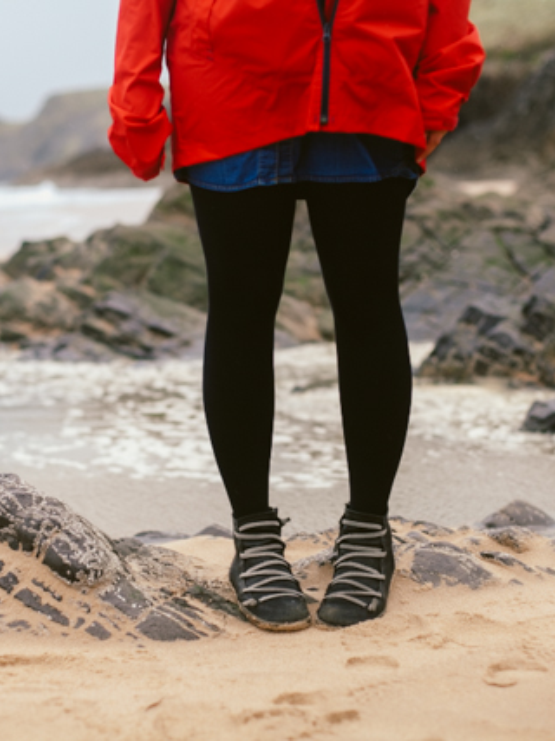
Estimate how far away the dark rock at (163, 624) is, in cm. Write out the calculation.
Endpoints: (149, 612), (197, 638)
Actual span ≈ 10.1 cm
Span in the image = √((197 - 149)² + (638 - 612)²) = 55 px
Focal length ≈ 860 px
Depth = focal length · actual span / span in the image = 860 · 10.1 / 55 = 157.9 cm
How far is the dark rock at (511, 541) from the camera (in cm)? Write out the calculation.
Endpoints: (487, 530), (529, 549)
Actual span ≈ 11.2 cm
Span in the image = √((529 - 487)² + (549 - 530)²) = 46 px
Depth = focal length · actual span / span in the image = 860 · 11.2 / 46 = 209.4 cm
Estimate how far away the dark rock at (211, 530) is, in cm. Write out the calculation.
Endpoints: (195, 533), (233, 536)
Actual span ≈ 10.8 cm
Span in the image = √((233 - 195)² + (536 - 533)²) = 38 px
Depth = focal length · actual span / span in the image = 860 · 10.8 / 38 = 244.4 cm
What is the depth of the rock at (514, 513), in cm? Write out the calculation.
Endpoints: (482, 522), (553, 520)
Actual span ≈ 20.9 cm
Span in the image = √((553 - 482)² + (522 - 520)²) = 71 px
Depth = focal length · actual span / span in the image = 860 · 20.9 / 71 = 253.2 cm
